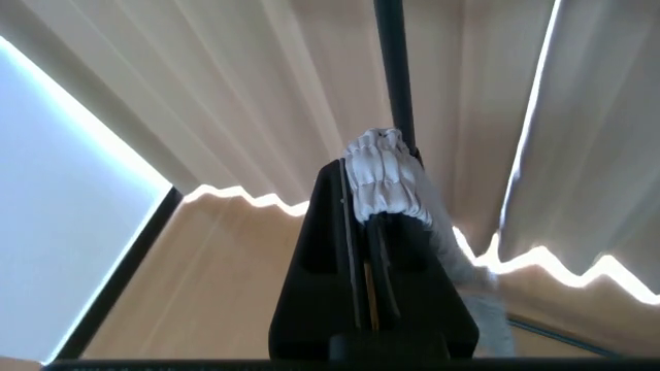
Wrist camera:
The spot at (x=642, y=346) sits 796 mm from the camera.
The camera sees the spot at (x=486, y=239) at a depth of 854 mm.
The estimated depth of the spot at (x=424, y=123) from the camera is 599 mm.
